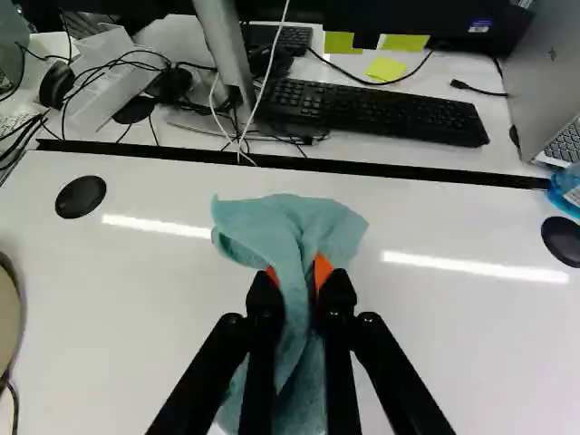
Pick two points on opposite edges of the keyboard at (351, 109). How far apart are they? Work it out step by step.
True span ≈ 42.5 cm
Endpoints: (263, 99), (482, 124)
Span in pixels = √((482 - 263)² + (124 - 99)²) = 220 px
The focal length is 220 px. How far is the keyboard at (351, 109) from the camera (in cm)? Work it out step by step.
Depth = focal length × true span / span in pixels = 220 × 42.5 / 220 = 42.5 cm
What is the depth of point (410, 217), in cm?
36.0
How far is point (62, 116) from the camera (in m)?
0.41
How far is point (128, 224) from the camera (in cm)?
35.5
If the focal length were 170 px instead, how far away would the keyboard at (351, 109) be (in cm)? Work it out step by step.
Depth = focal length × true span / span in pixels = 170 × 42.5 / 220 = 32.8 cm
